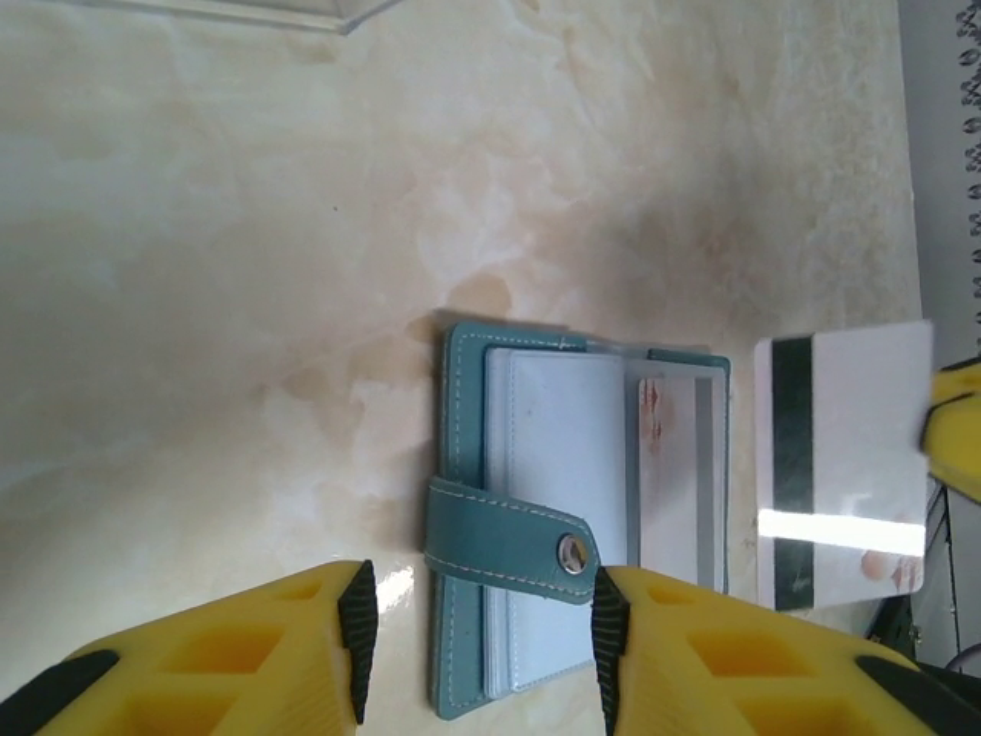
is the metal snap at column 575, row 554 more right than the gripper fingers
yes
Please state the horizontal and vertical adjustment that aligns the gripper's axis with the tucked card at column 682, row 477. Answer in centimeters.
right by 7.5 centimeters, down by 6.3 centimeters
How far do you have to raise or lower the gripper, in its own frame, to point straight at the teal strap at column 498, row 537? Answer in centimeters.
down by 2.8 centimeters
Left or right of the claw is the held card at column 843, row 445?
right
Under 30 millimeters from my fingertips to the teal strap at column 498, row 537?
no
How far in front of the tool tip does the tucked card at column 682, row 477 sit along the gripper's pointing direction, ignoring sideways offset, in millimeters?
about 118 millimeters
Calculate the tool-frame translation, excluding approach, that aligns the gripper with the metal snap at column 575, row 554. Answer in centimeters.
right by 2.3 centimeters, down by 3.6 centimeters
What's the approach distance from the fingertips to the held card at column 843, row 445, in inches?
about 3.1 inches
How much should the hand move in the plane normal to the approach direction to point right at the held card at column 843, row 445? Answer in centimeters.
right by 10.4 centimeters, down by 2.3 centimeters
